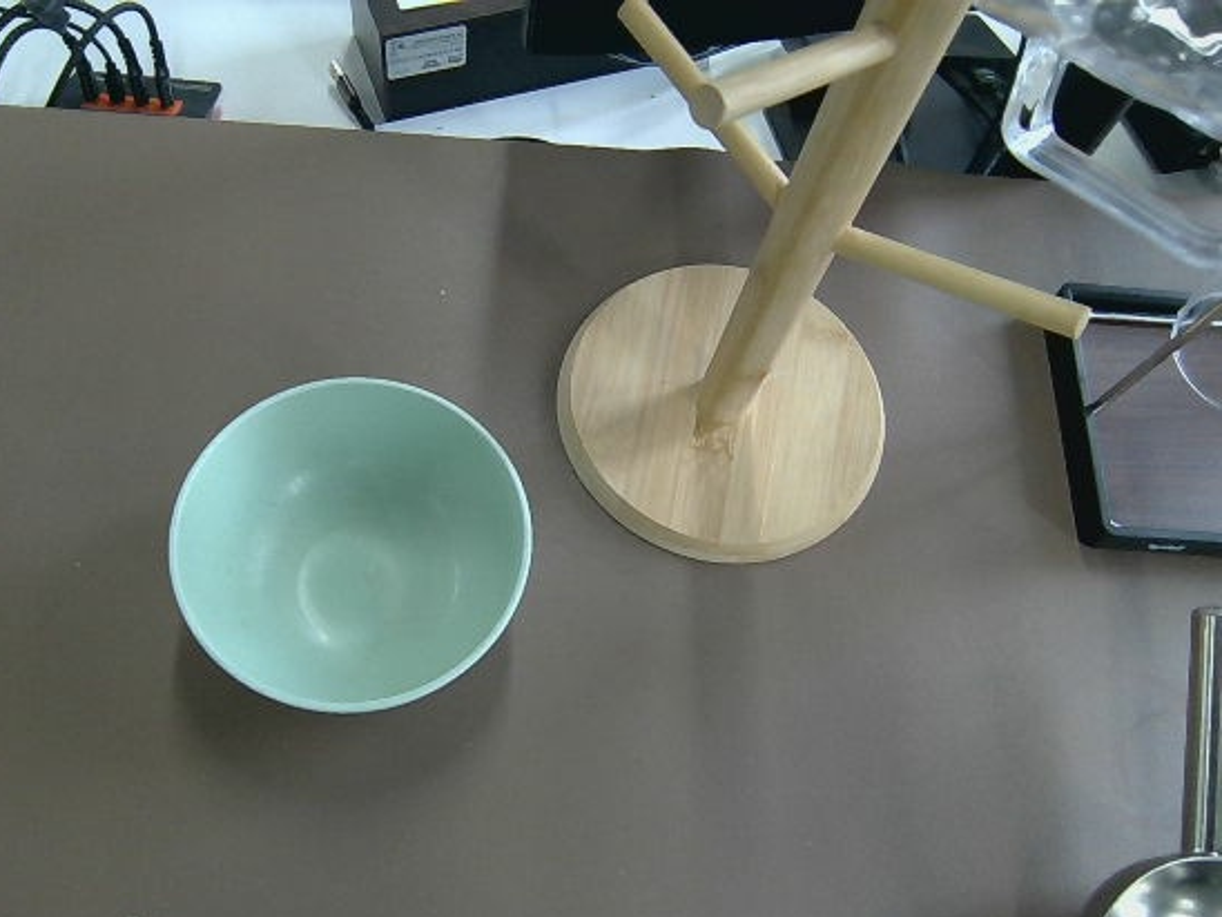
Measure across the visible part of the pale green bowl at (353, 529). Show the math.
True size ≈ 13.2 cm
Edges: (170, 546), (529, 546)
Size in pixels = 529 − 170 = 359 px
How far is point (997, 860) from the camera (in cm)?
40.8
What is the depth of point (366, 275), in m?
0.496
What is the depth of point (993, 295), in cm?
31.8
